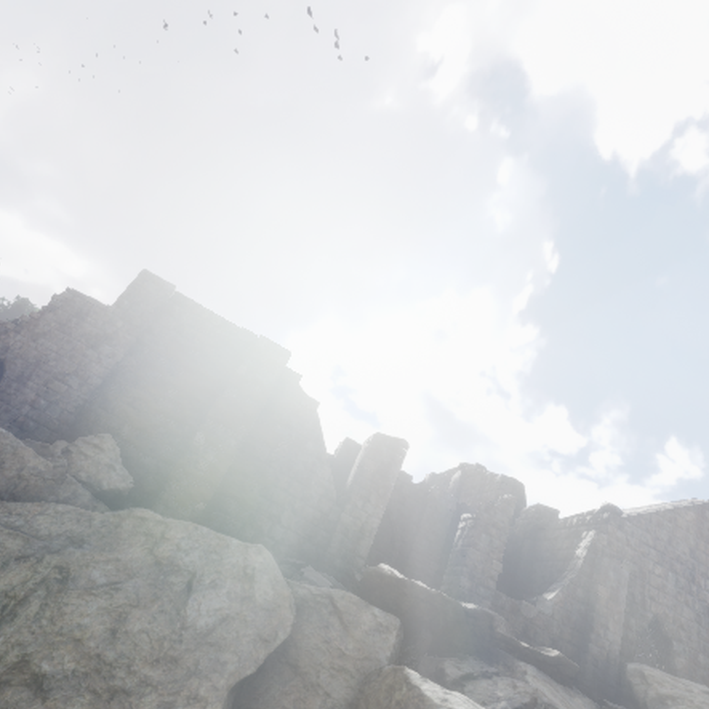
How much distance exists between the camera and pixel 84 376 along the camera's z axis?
16.2 m

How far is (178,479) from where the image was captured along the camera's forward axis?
52.5 feet

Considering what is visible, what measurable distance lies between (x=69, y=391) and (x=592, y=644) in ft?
63.8

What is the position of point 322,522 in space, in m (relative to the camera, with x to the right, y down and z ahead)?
(-1.03, 5.48, 17.27)

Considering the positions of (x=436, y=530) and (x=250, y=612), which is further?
(x=436, y=530)

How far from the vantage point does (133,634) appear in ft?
32.8

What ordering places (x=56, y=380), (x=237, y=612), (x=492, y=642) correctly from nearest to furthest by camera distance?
(x=237, y=612), (x=492, y=642), (x=56, y=380)

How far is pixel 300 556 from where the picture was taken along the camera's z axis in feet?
54.8

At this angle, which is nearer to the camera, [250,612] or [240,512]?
[250,612]

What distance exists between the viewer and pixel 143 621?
33.4ft

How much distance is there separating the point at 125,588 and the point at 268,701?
3524 millimetres

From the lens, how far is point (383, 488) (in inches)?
708

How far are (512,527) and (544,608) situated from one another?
8.49 metres

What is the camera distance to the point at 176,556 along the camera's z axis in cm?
1137

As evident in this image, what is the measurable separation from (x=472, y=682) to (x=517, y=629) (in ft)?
23.0

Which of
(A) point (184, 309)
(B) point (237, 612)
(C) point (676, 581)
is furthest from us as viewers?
(C) point (676, 581)

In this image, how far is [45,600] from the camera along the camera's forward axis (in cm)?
997

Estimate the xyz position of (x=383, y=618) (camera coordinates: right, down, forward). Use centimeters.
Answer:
(69, 616, 1244)

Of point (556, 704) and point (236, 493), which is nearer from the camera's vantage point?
point (556, 704)

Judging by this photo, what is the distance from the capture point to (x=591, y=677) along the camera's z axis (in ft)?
59.2

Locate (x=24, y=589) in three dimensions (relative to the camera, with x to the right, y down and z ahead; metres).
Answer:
(-6.17, 4.39, 10.07)

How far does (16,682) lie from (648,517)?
21.9 metres

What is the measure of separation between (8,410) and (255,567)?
25.0m
